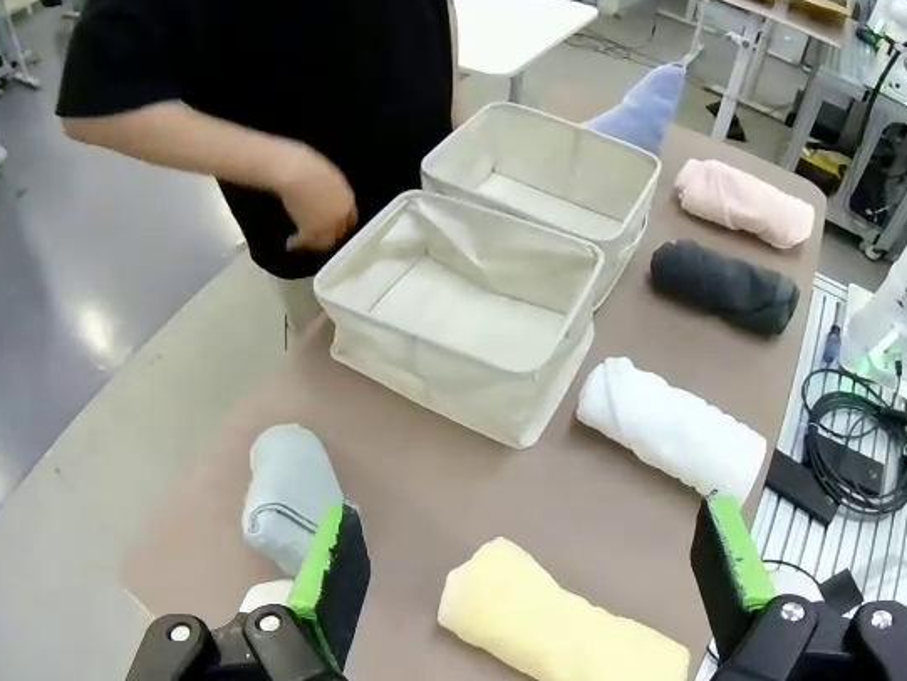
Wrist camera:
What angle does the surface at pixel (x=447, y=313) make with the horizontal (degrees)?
1
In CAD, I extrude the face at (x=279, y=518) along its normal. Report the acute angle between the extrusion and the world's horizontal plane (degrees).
20
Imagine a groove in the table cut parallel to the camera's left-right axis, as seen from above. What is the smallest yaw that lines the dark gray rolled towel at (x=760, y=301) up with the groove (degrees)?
28
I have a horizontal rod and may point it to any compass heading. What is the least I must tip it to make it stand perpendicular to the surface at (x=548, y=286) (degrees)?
3
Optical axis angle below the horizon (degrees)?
52
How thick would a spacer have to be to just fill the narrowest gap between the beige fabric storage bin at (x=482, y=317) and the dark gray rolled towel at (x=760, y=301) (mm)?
119
